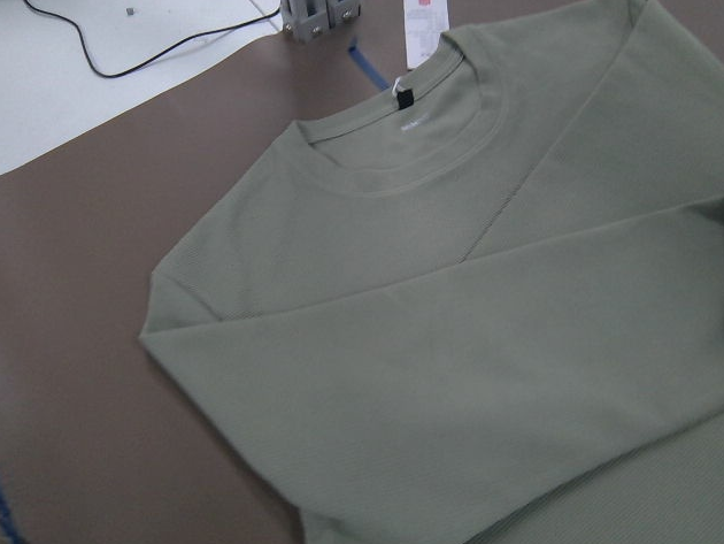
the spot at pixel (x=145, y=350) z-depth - 370 millimetres
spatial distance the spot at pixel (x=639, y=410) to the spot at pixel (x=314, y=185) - 274 millimetres
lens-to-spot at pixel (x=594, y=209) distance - 394 millimetres
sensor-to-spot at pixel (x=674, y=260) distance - 372 millimetres
